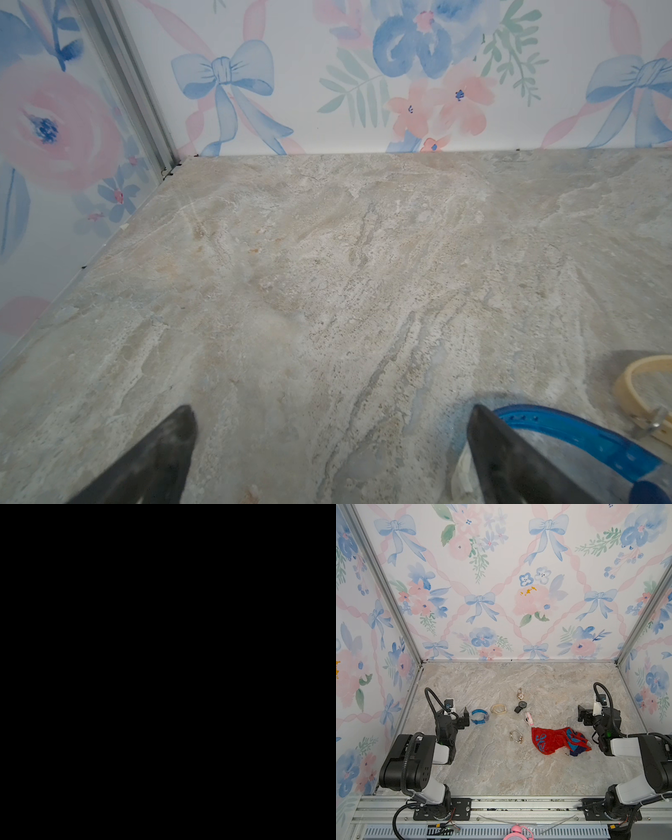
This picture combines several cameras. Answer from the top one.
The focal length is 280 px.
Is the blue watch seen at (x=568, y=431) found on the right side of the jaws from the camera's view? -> Yes
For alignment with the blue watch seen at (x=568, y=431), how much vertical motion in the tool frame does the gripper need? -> Down by 46 millimetres
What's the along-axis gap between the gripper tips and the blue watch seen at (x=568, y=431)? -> 25 millimetres
